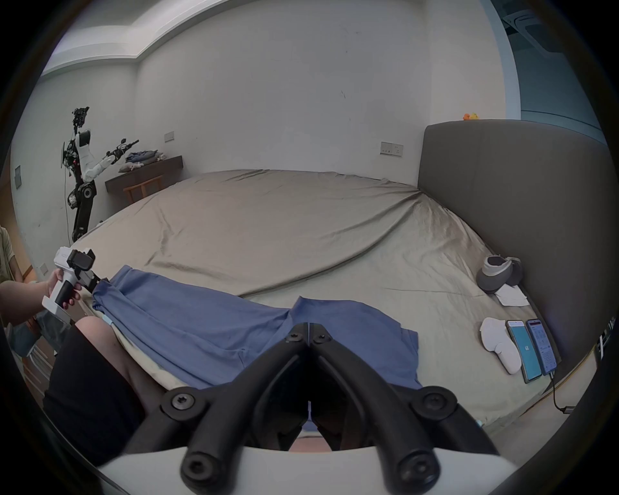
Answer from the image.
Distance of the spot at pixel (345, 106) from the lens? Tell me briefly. That's 1063 mm.
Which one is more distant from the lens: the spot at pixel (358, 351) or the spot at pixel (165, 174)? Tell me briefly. The spot at pixel (165, 174) is farther.
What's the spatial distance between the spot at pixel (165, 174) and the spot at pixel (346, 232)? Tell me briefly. About 1895 mm.
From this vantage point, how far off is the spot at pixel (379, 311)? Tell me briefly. About 263 mm from the camera.
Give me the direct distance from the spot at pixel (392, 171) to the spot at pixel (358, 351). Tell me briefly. I'd say 1405 mm.
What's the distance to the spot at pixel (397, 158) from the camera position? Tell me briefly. Depth: 1191 mm.
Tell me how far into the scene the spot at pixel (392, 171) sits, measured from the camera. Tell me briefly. Somewhere near 1258 mm.
